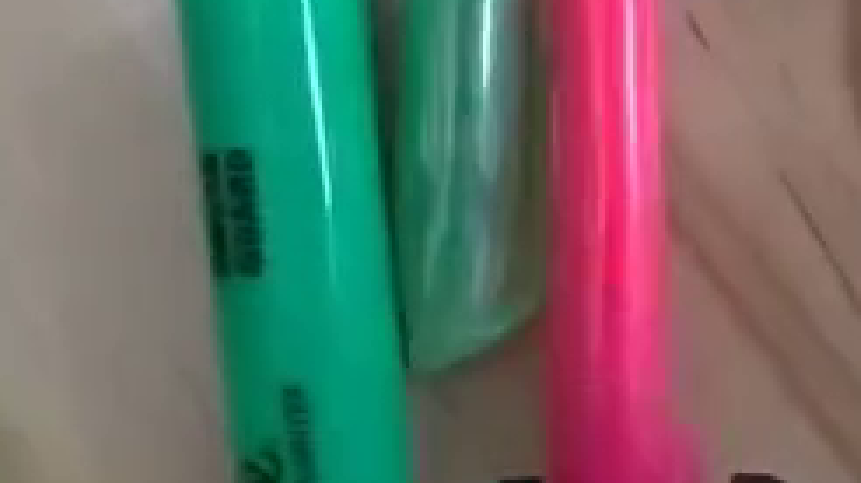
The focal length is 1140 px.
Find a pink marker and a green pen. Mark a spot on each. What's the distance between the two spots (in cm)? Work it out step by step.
Pink marker: pixel (624, 460), depth ~ 10.6 cm
Green pen: pixel (467, 180), depth ~ 11.0 cm
Difference in the image plane ~ 3.0 cm
Depth difference = 11.0 - 10.6 = 0.4 cm
Distance = sqrt(difference in the image plane**2 + depth difference**2) = sqrt(3.0**2 + 0.4**2) = 3.0 cm
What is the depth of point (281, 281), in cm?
10.3
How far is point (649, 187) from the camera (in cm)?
10.8
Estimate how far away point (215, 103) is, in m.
0.104
